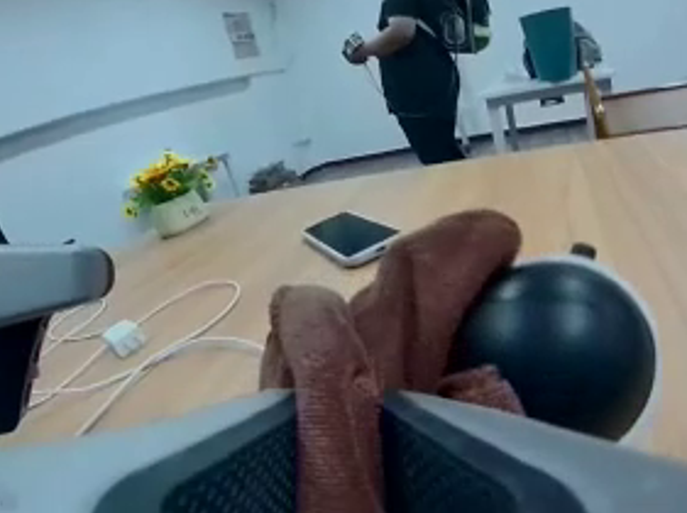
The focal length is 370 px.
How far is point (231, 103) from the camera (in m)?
3.72
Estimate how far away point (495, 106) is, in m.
1.54
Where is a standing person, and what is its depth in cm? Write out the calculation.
Position in the image: (419, 54)
Edges: (343, 50), (450, 45)
Size in pixels = √((450 - 343)² + (50 - 45)²) = 107 px
Physical size ≈ 52.4 cm
Distance from the camera = focal length × physical size / size in pixels = 370 × 52.4 / 107 = 181.2 cm
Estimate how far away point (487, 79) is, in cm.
351.4
